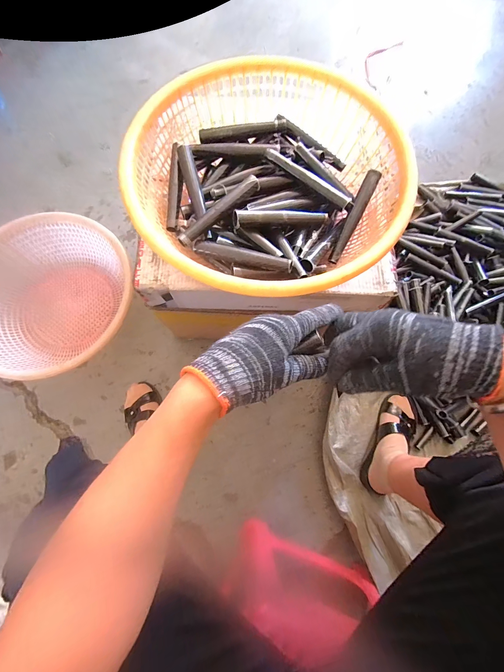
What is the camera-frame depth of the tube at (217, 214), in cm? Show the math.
Edge pixels: (181, 243), (257, 179)
Physical size across the line of sight ≈ 15.1 cm
Size in pixels = √((257 - 181)² + (243 - 179)²) = 99 px
Focal length ≈ 280 px
Distance = focal length · physical size / size in pixels = 280 · 15.1 / 99 = 42.7 cm
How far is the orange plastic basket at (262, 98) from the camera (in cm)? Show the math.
Edge pixels: (117, 171), (418, 171)
Physical size across the line of sight ≈ 46.6 cm
Size in pixels = 418 - 117 = 301 px
Distance = focal length · physical size / size in pixels = 280 · 46.6 / 301 = 43.3 cm
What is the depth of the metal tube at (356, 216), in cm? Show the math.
Edge pixels: (376, 170), (330, 263)
Physical size across the line of sight ≈ 16.5 cm
Size in pixels = √((376 - 330)² + (263 - 170)²) = 104 px
Distance = focal length · physical size / size in pixels = 280 · 16.5 / 104 = 44.4 cm
